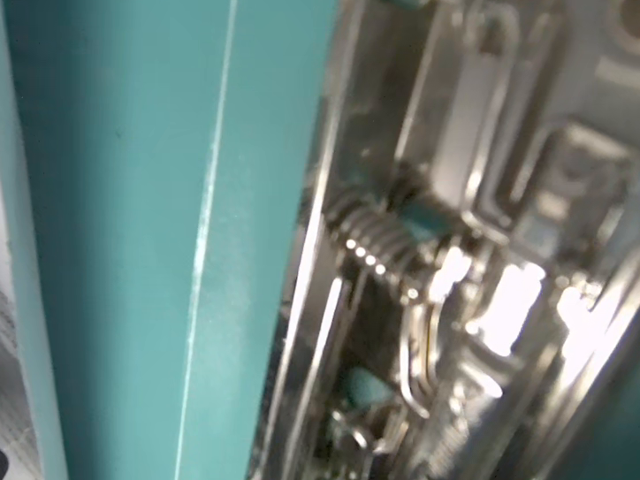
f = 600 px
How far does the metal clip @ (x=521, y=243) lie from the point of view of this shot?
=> Estimated at 5.8 cm.
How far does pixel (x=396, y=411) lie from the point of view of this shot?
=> Estimated at 7.3 cm.
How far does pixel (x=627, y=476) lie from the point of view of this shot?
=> Estimated at 6.3 cm.
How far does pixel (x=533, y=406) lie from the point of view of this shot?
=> Estimated at 6.2 cm.
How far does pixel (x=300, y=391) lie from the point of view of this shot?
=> Estimated at 7.8 cm.
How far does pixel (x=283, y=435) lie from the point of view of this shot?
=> Estimated at 8.3 cm.
